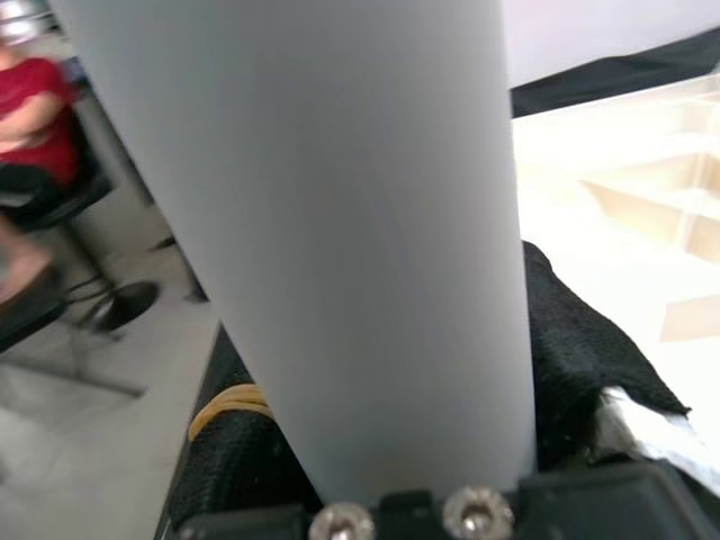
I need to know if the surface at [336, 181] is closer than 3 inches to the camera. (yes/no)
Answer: Yes.
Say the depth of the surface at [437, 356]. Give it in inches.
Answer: 2.6 inches.
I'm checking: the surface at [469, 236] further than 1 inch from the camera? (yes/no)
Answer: Yes.
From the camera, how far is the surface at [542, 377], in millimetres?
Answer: 64 millimetres.
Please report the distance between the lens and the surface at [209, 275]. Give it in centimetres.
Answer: 6.5 centimetres.
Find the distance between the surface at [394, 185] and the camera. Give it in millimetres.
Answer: 54 millimetres.
